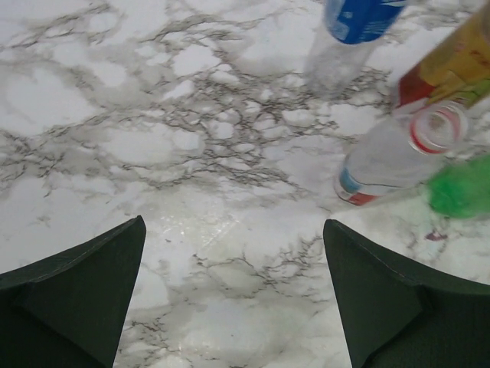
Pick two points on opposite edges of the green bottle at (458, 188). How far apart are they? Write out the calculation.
Physical size ≈ 5.9 cm
Opposite edges: (458, 164), (458, 217)
Apparent size = 217 - 164 = 53 px
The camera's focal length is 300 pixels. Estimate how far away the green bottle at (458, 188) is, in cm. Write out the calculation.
Distance from the camera = focal length · physical size / apparent size = 300 · 5.9 / 53 = 33.4 cm
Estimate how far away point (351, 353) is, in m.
0.114
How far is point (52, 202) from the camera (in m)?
0.328
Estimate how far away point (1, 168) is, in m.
0.332
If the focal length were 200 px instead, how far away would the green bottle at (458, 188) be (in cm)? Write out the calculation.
Distance from the camera = focal length · physical size / apparent size = 200 · 5.9 / 53 = 22.3 cm
